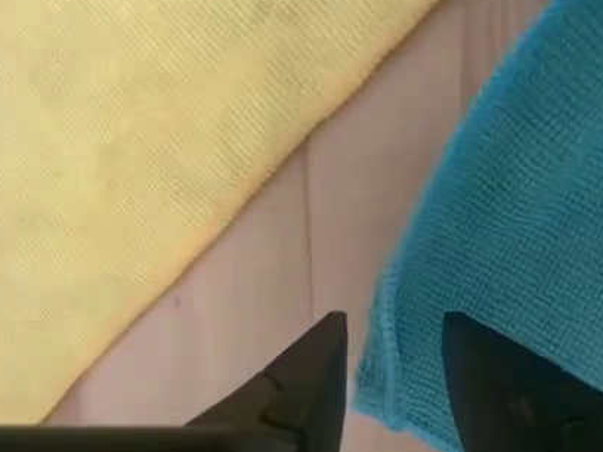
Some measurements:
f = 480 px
In a left-right mirrored copy of this photo, which side shows the yellow towel seen at x=99, y=102, left or right? Answer: Right
To slide the yellow towel seen at x=99, y=102 to the horizontal centre of the photo, which way should it move, left or right? Answer: Right
